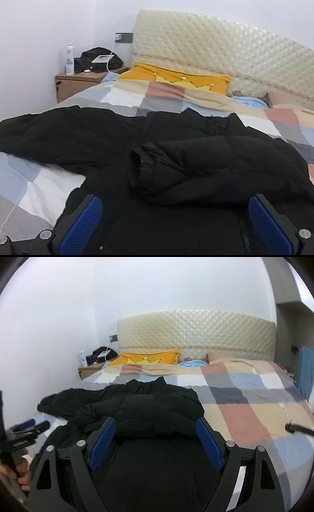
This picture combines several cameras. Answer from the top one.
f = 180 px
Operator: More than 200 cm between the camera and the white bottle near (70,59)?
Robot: No
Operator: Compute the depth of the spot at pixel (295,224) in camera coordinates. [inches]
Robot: 8.5 in
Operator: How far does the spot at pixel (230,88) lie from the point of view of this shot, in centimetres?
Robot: 109.3 cm
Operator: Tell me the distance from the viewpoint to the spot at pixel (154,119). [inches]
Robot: 20.3 in
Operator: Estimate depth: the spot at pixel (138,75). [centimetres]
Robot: 98.0 cm
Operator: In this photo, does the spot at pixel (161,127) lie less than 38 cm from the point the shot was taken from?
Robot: No
